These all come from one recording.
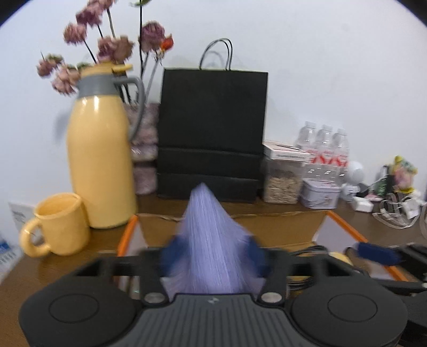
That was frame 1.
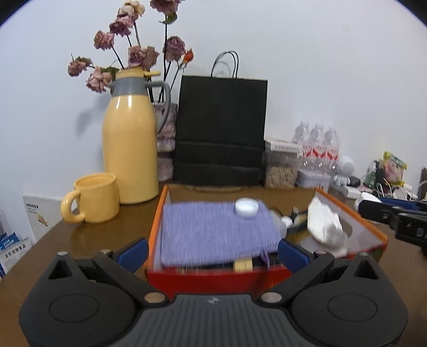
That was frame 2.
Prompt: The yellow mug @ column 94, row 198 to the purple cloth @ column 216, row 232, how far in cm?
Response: About 25.3cm apart.

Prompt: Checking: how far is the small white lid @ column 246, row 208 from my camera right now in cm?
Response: 25.1cm.

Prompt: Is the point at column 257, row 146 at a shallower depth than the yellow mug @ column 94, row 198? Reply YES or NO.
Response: NO.

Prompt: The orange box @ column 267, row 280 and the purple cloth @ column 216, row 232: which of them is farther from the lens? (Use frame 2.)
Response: The purple cloth is further away.

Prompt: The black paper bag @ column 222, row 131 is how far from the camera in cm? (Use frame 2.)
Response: The black paper bag @ column 222, row 131 sits about 54.5cm away.

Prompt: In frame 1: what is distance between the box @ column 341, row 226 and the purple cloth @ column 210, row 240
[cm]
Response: My estimate is 26.9cm.

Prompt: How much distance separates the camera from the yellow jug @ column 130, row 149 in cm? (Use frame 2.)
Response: Roughly 40.2cm.

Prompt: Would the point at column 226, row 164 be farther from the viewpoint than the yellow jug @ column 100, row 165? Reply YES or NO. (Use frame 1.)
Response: YES.

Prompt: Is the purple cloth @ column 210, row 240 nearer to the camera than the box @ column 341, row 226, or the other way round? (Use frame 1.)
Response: The nearer one is the purple cloth.

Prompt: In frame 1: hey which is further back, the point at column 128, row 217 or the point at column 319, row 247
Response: That would be the point at column 128, row 217.

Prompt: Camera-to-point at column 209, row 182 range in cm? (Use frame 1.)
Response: The depth is 48.6cm.

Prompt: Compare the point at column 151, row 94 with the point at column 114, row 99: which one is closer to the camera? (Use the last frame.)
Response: The closer one is the point at column 114, row 99.

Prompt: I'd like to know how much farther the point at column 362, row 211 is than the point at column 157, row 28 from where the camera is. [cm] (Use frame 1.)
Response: About 18.9cm.

